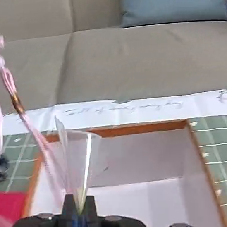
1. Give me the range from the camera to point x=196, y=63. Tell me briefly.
Point x=196, y=63 has a depth from the camera of 83.6 cm.
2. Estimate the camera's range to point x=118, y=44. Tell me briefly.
Point x=118, y=44 has a depth from the camera of 99.1 cm.
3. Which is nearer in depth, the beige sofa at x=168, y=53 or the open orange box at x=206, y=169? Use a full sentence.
Measured from the camera, the closer of the beige sofa at x=168, y=53 and the open orange box at x=206, y=169 is the open orange box.
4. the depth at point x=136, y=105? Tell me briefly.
Point x=136, y=105 appears at a camera distance of 69.9 cm.
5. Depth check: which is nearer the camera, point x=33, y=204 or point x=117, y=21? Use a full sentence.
Of the two, point x=33, y=204 and point x=117, y=21, the one nearest the camera is point x=33, y=204.
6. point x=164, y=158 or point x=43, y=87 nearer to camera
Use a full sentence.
Looking at point x=164, y=158 and point x=43, y=87, the camera sits closer to point x=164, y=158.
